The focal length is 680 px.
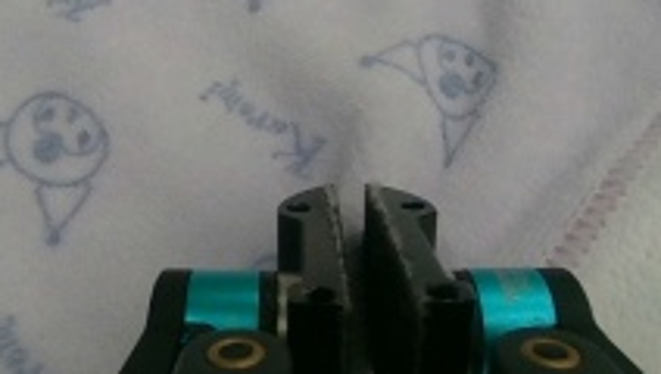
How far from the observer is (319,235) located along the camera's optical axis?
87 millimetres

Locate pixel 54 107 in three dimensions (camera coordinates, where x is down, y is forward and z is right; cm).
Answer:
(-1.5, 12.6, -5.3)

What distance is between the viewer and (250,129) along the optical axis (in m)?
0.127

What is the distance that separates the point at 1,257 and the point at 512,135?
9.5 centimetres

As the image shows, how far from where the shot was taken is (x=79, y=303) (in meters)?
0.097

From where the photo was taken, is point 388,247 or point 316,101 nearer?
point 388,247

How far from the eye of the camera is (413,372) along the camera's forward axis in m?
0.076

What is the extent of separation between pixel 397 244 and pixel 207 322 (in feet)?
0.082

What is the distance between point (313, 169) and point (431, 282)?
0.051m

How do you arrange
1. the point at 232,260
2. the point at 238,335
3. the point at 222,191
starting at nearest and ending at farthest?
the point at 238,335
the point at 232,260
the point at 222,191

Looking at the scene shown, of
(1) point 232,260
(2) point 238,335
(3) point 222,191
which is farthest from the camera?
(3) point 222,191

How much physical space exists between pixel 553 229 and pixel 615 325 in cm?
1.9

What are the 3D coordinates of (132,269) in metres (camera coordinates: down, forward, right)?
(0.012, 0.099, -0.030)

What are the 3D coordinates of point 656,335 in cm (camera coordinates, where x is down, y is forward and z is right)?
(2.4, 11.3, 5.3)

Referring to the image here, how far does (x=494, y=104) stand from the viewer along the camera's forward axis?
13.3 centimetres

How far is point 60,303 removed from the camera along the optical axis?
99 mm

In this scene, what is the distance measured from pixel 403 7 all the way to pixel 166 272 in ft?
0.278

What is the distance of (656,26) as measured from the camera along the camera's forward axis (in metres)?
0.145

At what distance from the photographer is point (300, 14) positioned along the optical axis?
14.1 centimetres

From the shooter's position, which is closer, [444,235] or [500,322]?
[500,322]

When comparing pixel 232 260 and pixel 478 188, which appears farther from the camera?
pixel 478 188

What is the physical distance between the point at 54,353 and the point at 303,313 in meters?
0.041

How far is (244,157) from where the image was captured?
4.88 inches
